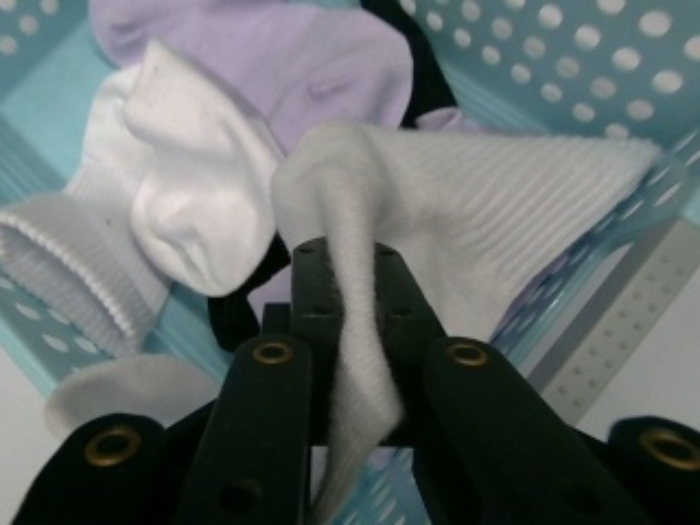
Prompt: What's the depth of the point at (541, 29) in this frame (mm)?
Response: 186mm

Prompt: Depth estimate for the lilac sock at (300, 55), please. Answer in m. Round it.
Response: 0.21m

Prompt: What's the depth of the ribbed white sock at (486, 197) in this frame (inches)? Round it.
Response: 6in

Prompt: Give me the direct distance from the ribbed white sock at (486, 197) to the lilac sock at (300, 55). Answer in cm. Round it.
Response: 11cm

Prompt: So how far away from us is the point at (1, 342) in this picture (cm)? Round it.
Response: 13cm

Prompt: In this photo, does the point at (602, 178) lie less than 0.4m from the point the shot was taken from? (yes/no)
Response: yes

